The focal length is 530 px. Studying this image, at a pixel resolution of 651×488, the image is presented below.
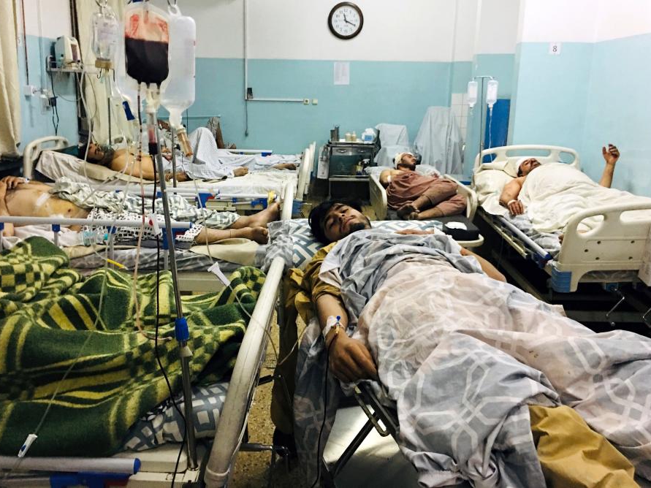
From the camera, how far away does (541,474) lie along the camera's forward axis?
3.43 ft

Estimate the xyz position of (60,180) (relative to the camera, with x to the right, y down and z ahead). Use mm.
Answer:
(-1625, -387, 3253)

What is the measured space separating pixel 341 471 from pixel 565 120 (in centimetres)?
388

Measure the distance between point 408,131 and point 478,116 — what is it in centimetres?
144

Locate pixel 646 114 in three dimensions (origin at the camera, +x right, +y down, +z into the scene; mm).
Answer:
(2257, -913, 3703)

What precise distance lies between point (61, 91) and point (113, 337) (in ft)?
12.9

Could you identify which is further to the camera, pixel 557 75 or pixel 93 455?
pixel 557 75

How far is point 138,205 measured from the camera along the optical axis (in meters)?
3.26

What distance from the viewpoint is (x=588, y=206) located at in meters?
3.39

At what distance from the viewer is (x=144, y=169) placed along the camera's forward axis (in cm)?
439

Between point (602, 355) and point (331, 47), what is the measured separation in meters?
5.82

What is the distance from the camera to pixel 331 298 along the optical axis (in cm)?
185

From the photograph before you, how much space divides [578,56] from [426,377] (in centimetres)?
413

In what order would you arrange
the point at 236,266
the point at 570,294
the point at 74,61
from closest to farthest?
the point at 236,266
the point at 570,294
the point at 74,61

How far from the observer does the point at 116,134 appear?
4.81 m

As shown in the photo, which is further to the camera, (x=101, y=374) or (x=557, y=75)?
(x=557, y=75)

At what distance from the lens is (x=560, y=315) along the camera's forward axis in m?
1.55

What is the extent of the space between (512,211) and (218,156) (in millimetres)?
2976

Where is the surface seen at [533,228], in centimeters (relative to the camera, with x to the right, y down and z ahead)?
(130, -10, 329)

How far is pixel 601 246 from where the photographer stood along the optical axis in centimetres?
273

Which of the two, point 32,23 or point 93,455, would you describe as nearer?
point 93,455

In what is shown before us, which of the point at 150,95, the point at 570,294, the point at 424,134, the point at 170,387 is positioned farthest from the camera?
the point at 424,134

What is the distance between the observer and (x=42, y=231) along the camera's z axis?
2.75m
